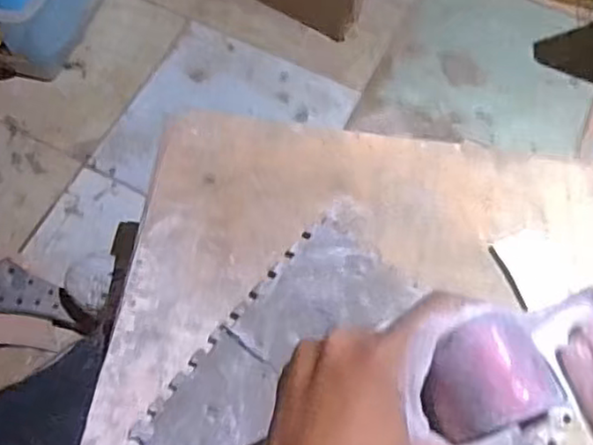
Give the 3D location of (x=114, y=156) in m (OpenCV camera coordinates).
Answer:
(-0.348, -0.127, 1.199)

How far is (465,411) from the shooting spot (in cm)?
31.1

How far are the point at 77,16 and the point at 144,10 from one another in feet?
0.468

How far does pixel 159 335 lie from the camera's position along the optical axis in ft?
2.243

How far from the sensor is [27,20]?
1142mm

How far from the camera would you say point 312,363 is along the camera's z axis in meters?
0.338

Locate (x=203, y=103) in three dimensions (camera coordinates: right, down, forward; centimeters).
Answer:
(-18.7, -23.7, 125.9)

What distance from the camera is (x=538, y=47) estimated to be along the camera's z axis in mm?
1367

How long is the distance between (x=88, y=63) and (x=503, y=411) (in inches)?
45.86

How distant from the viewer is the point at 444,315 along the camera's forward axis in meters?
0.326

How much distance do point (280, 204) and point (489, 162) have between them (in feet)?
0.828

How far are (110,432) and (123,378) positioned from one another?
0.050m

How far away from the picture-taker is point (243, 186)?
2.483 ft

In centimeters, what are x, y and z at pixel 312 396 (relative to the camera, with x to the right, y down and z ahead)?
(0.5, 8.2, 33.0)

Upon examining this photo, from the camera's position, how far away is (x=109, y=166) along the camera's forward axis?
1191 millimetres

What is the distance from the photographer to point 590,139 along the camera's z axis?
4.251ft

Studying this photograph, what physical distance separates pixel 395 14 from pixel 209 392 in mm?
952
